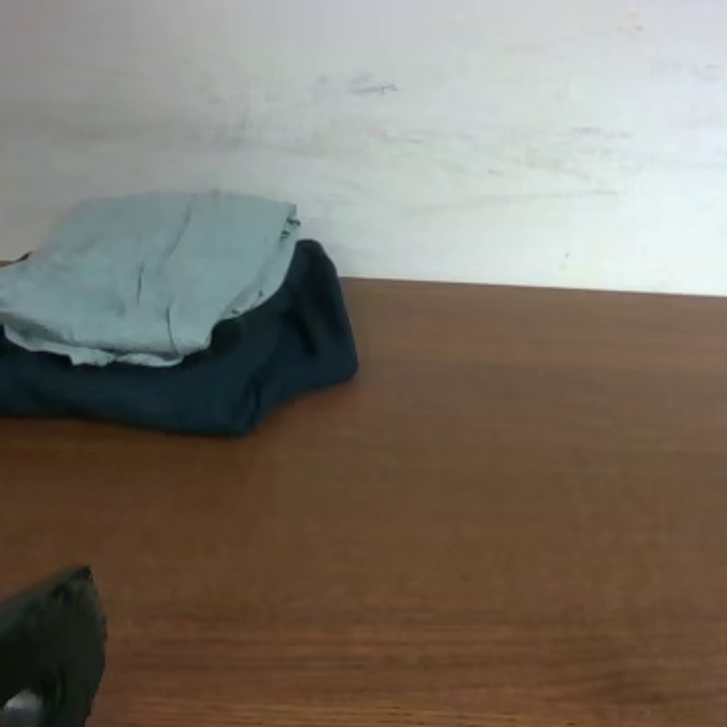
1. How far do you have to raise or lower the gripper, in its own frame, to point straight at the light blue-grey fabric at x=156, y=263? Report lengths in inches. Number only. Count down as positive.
2.3
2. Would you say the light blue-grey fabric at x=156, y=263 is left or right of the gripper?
left
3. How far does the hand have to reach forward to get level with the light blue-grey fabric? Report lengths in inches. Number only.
13.7
